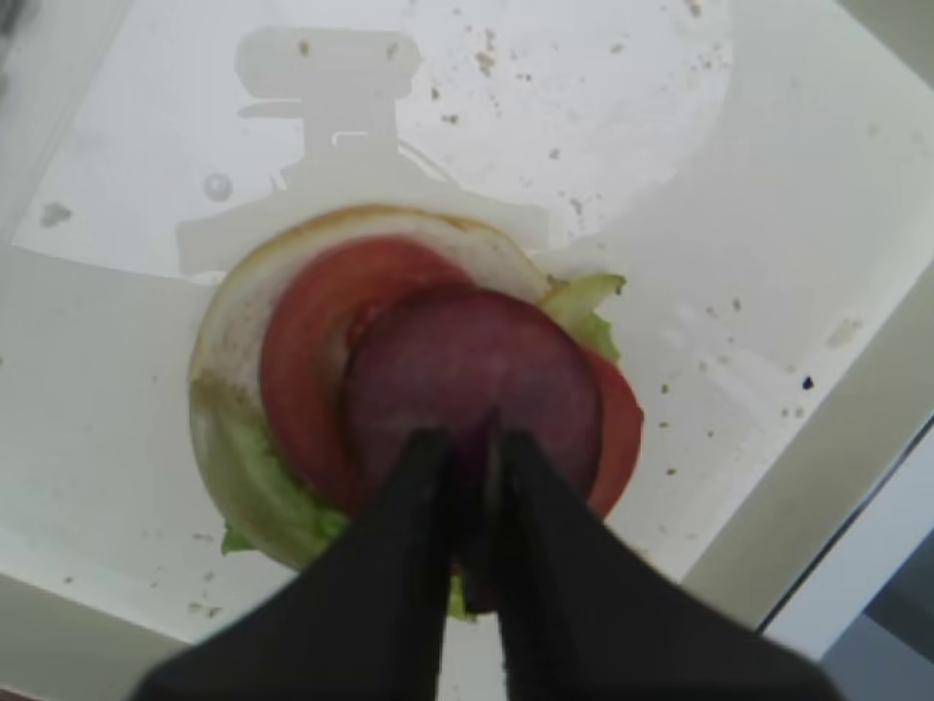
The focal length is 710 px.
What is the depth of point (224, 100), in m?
0.158
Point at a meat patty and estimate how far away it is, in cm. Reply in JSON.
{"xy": [469, 374], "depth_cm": 14.6}
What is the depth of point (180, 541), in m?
0.190
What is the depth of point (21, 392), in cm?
17.1
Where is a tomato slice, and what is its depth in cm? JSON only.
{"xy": [302, 338], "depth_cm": 15.0}
